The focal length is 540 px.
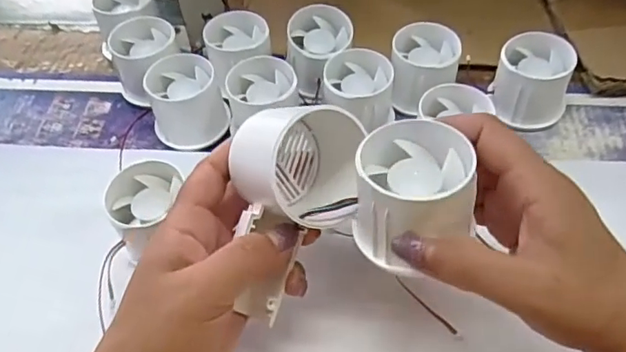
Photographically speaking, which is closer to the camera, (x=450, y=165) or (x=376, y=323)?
(x=450, y=165)

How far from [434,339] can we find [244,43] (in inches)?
10.40

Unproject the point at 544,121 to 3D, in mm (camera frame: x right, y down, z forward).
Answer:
(176, -41, 408)

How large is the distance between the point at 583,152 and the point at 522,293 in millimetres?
228

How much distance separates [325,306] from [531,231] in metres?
0.146

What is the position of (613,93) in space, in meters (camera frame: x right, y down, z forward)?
(0.232, -0.063, 0.414)

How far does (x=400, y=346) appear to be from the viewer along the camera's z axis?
321 millimetres

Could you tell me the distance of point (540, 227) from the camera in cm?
22.7

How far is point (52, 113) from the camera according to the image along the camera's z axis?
443 mm

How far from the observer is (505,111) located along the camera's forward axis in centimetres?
40.5

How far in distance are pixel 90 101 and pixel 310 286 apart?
252 millimetres

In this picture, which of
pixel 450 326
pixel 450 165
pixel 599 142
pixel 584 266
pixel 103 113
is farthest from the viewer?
pixel 103 113

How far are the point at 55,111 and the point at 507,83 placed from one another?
35.9 cm

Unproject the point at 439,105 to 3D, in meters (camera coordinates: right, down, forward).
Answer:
(0.089, -0.050, 0.379)

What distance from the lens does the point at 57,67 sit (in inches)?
18.78

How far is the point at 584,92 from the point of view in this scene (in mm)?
428

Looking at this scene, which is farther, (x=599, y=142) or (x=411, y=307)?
(x=599, y=142)

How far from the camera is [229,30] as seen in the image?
0.437m

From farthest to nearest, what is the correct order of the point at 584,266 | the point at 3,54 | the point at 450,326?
the point at 3,54 → the point at 450,326 → the point at 584,266

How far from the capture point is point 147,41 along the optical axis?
43.6cm

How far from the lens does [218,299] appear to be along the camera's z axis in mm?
242

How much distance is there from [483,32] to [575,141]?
0.446ft
